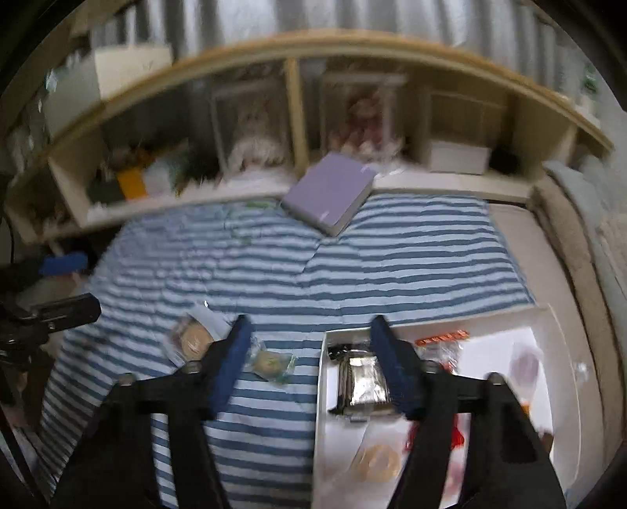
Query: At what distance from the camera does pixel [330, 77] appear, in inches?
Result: Pixel [330, 77] has a depth from the camera of 13.9 in.
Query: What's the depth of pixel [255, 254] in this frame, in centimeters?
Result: The estimated depth of pixel [255, 254] from the camera is 33.4 cm.
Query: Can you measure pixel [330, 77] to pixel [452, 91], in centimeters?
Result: In the real scene, pixel [330, 77] and pixel [452, 91] are separated by 30.3 cm, point to point.
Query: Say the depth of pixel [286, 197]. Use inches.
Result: In camera coordinates, pixel [286, 197] has a depth of 14.6 in.
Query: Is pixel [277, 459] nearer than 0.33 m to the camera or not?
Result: yes
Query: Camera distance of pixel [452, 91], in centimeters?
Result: The camera sees pixel [452, 91] at a depth of 39.0 cm.
